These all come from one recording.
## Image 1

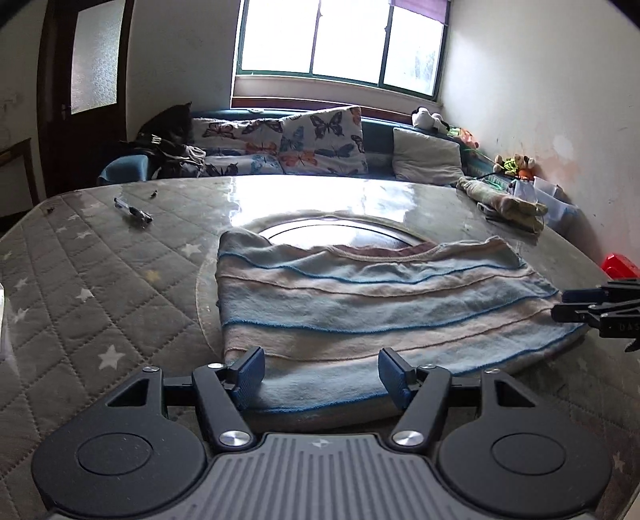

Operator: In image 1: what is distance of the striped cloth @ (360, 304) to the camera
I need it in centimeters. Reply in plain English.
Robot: About 24.9 centimetres from the camera.
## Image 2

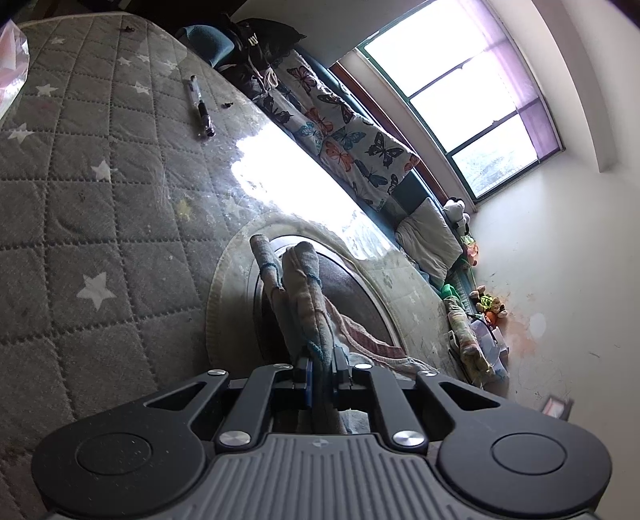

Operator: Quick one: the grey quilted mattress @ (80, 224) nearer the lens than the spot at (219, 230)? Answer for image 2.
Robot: Yes.
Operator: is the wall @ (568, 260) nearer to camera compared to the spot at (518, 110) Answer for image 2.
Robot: Yes.
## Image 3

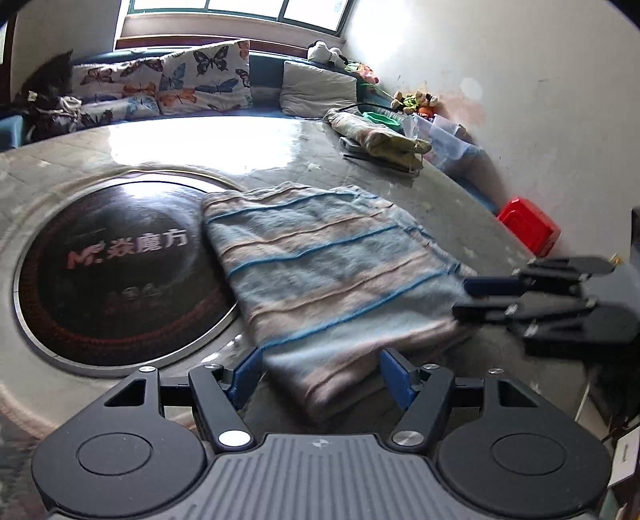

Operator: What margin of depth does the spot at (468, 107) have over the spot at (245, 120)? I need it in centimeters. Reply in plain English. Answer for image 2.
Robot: Depth difference is 190.2 centimetres.
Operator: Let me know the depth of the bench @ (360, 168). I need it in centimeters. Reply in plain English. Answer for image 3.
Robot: Looks like 45.7 centimetres.
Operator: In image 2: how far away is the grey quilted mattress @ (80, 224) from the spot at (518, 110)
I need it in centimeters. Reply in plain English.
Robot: The distance is about 340.8 centimetres.
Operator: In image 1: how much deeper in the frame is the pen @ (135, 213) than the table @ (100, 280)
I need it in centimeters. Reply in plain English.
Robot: by 11.4 centimetres
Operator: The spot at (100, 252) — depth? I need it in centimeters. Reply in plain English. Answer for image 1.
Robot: About 28.2 centimetres from the camera.
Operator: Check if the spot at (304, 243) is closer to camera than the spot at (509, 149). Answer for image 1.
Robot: Yes.
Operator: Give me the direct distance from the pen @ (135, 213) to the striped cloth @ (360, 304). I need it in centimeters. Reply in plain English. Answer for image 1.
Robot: Around 34.1 centimetres, point to point.
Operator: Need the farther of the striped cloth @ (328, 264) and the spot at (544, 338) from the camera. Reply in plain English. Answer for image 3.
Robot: That would be the striped cloth @ (328, 264).
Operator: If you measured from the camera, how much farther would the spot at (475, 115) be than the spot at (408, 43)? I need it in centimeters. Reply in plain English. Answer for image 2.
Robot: The spot at (475, 115) is 38.3 centimetres farther back.
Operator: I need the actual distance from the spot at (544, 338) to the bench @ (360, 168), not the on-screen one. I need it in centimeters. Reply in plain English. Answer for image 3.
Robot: Around 39.2 centimetres, point to point.
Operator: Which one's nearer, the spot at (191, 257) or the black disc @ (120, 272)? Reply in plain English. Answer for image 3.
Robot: That would be the black disc @ (120, 272).
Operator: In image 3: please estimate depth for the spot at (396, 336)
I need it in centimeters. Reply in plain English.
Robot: Roughly 19.5 centimetres from the viewpoint.
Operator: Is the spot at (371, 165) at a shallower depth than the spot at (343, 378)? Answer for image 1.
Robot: No.
